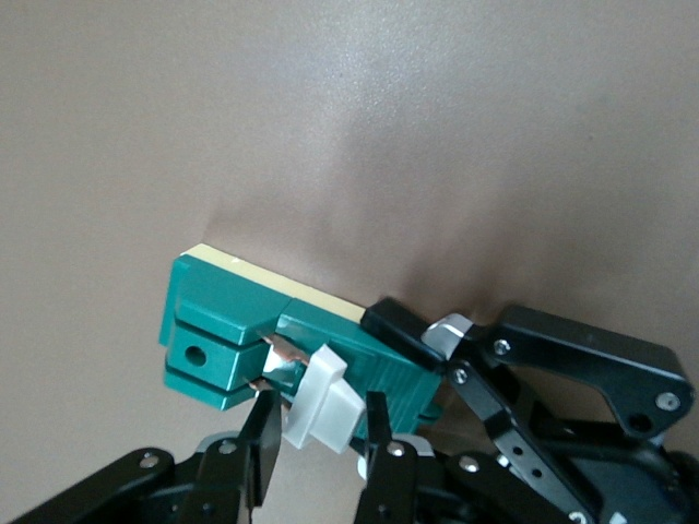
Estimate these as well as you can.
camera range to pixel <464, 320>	0.17 m
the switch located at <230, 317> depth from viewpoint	0.16 m
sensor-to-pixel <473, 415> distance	0.20 m
